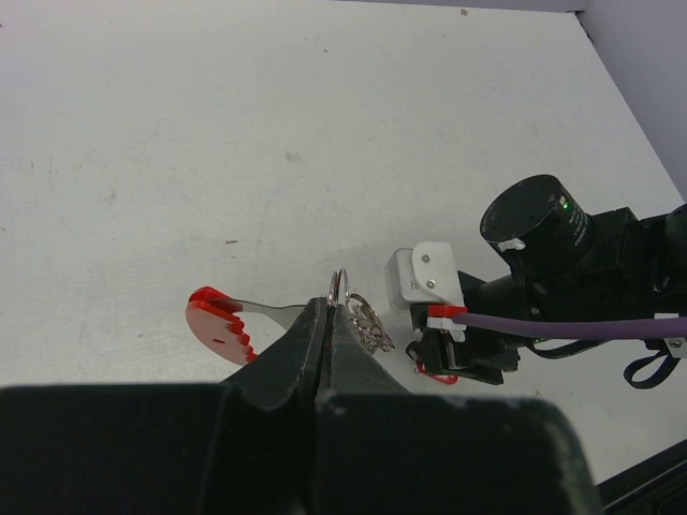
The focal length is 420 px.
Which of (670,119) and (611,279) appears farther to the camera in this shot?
(670,119)

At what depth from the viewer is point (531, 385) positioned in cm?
47.2

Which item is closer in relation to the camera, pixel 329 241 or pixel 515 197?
pixel 515 197

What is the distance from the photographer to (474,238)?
1.721ft

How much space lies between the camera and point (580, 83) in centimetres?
70.8

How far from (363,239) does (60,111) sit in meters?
0.347

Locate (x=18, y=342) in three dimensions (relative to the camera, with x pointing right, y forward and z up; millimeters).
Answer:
(-273, 353, -68)

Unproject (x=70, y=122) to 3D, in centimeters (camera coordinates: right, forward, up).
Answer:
(-28.2, 43.4, 14.5)

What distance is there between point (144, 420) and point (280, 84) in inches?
21.78

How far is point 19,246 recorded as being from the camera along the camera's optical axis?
1.245 feet

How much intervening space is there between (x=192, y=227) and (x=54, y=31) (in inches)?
11.14

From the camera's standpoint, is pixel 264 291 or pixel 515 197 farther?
pixel 264 291

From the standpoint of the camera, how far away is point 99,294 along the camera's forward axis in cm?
38.3

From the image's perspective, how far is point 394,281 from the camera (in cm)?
29.4

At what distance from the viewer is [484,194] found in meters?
0.556

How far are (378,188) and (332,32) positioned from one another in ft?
0.823

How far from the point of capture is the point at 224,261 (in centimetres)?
42.6
